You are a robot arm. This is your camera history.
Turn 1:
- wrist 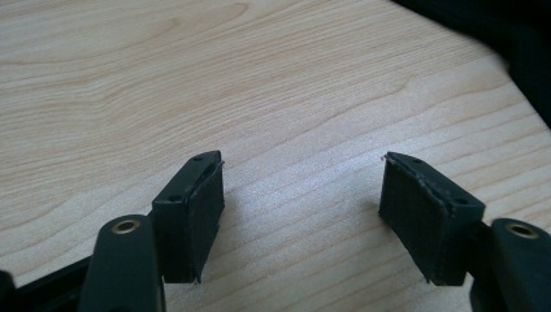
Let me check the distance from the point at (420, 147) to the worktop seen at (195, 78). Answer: 11.0 cm.
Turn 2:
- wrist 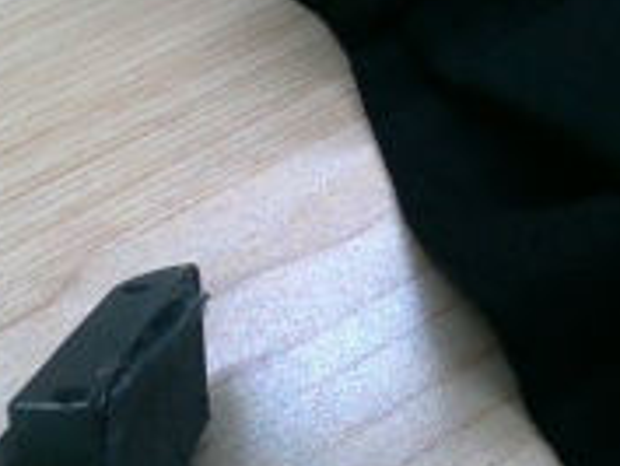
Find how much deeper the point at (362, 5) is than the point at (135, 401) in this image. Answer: 6.3 cm.
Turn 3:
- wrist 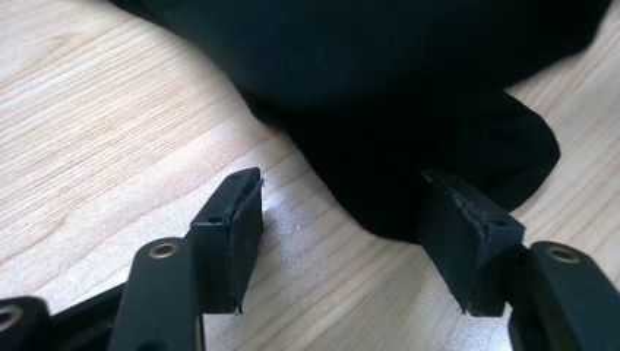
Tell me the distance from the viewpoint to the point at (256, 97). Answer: 13.2 cm.
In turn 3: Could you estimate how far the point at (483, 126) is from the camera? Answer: 11.3 cm.
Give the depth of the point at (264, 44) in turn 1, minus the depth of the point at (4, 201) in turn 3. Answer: 4.2 cm.
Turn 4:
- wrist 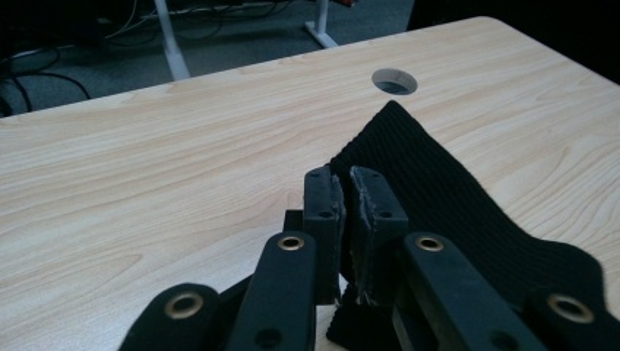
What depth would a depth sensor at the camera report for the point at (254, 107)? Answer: 29.7 cm.
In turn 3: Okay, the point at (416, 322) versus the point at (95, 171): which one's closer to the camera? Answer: The point at (416, 322).
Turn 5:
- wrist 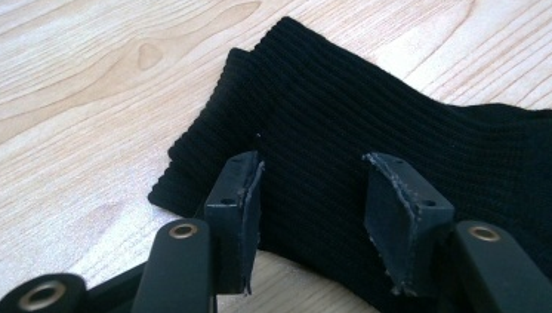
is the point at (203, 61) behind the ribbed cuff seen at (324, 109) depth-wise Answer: Yep.
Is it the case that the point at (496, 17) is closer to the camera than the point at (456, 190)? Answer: Nope.
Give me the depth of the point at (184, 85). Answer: 13.8 cm.
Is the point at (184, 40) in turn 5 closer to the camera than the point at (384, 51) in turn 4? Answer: Yep.
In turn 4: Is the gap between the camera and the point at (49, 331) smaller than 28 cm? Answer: Yep.
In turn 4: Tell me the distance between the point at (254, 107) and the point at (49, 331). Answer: 21.4 cm.
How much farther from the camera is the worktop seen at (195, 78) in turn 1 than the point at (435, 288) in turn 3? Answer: 4.2 cm.
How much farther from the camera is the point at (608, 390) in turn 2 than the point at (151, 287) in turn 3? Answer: 3.7 cm.
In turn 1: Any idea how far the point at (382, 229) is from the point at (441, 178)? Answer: 3.6 cm.
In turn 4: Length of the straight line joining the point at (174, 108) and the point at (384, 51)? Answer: 24.7 cm.
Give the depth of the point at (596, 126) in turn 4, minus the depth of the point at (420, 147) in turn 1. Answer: 19.8 cm.
